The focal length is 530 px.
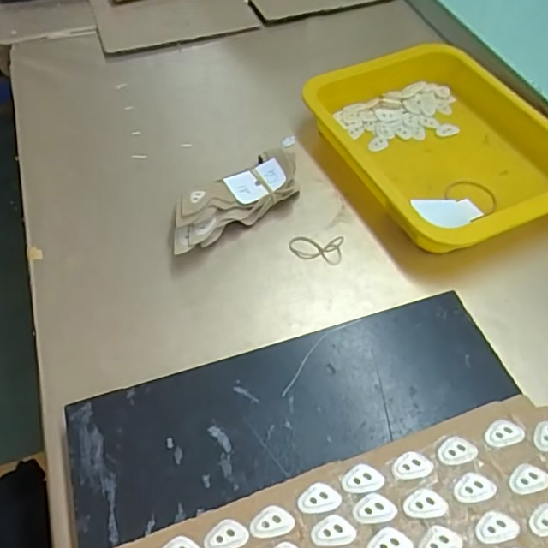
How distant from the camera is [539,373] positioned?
40.7 cm

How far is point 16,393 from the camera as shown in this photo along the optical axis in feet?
4.05

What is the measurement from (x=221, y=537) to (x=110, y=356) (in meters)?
0.17

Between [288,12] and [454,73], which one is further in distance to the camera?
[288,12]

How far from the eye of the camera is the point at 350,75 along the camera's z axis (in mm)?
564

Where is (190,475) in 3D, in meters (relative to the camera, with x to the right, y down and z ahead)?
(-0.053, 0.128, 0.339)

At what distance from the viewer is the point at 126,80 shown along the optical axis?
637mm

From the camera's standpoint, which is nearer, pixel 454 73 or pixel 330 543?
pixel 330 543

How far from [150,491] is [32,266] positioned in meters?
0.24

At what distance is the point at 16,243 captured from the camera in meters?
1.38

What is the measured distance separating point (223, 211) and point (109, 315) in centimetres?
13.3

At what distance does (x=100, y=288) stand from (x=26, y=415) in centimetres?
95.4

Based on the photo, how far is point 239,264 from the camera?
0.47 meters

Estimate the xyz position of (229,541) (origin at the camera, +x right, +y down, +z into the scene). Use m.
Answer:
(-0.026, 0.157, 0.312)

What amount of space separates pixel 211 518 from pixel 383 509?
0.10 meters

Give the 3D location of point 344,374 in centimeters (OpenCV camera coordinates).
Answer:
(5.0, 7.1, 37.8)

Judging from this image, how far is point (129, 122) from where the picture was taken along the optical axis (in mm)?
586

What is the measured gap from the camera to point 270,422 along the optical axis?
35.8 cm

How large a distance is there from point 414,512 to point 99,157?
1.459 feet

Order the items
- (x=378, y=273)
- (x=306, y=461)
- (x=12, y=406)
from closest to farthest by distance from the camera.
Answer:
(x=306, y=461), (x=378, y=273), (x=12, y=406)

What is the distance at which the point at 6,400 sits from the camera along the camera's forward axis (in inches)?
48.85

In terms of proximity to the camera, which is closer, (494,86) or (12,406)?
(494,86)

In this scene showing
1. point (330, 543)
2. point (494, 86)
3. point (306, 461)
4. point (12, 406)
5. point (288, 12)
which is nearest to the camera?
point (330, 543)
